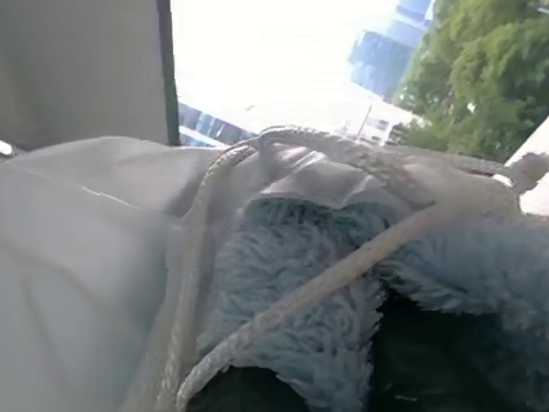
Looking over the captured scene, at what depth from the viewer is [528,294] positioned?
0.218 ft

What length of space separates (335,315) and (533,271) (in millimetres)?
26

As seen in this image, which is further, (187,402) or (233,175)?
(233,175)

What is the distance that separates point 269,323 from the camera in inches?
2.61

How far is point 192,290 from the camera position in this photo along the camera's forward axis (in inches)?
3.58

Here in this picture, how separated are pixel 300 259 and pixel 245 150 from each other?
34 mm

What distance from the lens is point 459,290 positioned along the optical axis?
6.8 cm

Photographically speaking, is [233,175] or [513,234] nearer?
[513,234]

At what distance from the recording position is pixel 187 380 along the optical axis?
6.6 centimetres

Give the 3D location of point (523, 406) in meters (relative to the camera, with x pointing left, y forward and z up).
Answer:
(-0.035, 0.073, -0.028)

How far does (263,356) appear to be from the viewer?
0.210 ft

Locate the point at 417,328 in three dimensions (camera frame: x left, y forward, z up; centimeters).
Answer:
(-1.9, 7.0, -1.6)

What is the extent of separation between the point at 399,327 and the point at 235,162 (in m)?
0.048

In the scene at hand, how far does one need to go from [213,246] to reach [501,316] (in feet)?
0.161

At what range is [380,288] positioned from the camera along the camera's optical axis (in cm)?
7.2

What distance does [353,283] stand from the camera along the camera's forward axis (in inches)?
2.76

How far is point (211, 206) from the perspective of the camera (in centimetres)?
10.1

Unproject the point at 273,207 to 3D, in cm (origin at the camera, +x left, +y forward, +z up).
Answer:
(0.0, 8.1, 0.0)

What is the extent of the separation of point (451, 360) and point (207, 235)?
50 millimetres
